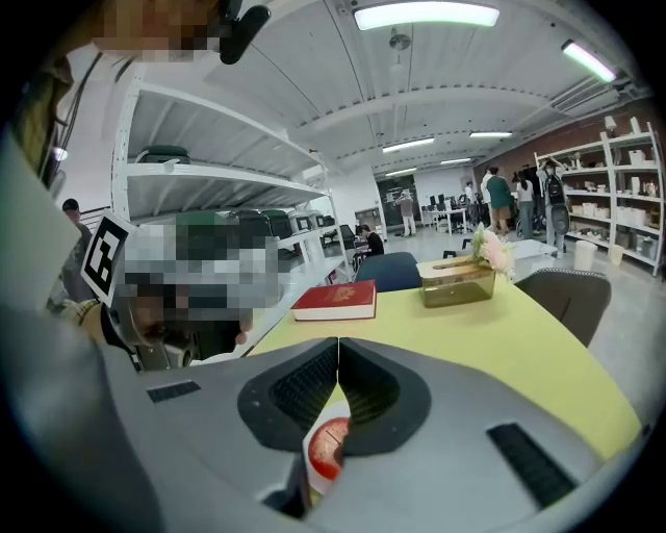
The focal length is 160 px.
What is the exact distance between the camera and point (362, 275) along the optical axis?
2.715 ft

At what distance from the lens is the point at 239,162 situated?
47.98 inches

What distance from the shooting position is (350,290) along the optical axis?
53.2cm

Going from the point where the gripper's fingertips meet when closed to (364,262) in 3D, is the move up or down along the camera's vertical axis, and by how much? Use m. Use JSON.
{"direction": "up", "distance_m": 0.048}

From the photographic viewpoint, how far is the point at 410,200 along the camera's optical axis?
496.4 cm

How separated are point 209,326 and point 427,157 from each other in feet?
21.638

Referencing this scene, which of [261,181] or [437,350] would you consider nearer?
[437,350]

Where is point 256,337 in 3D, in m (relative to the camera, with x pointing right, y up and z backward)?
(-0.377, -0.355, -0.645)

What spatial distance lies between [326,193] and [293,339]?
68.58 inches

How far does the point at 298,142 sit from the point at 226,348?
3324mm

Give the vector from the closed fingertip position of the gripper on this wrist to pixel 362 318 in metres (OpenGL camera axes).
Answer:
(0.082, -0.114, -0.342)

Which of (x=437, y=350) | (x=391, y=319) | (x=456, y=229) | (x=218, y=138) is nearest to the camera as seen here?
(x=437, y=350)

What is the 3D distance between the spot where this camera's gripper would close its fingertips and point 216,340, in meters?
0.131

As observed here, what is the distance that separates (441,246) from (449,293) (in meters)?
3.717

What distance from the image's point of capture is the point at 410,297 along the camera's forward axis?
1.593 ft

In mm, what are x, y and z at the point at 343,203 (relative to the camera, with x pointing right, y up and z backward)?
(234, 2051, -5323)

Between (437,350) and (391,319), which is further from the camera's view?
(391,319)

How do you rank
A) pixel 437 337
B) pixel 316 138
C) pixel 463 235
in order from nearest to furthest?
1. pixel 437 337
2. pixel 316 138
3. pixel 463 235

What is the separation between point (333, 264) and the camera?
176.2 centimetres

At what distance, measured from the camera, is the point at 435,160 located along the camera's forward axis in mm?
4394

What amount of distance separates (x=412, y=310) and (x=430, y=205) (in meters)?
5.963

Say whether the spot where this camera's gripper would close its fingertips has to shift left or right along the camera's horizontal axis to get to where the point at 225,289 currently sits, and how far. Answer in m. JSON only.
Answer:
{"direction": "left", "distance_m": 0.081}

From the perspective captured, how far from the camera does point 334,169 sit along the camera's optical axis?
14.219ft

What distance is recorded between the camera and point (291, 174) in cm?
195.0

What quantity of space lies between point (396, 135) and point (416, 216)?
116.31 inches

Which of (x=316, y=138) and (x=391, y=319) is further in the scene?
(x=316, y=138)

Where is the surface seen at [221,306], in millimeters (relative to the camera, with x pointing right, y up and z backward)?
(-92, -35, -105)
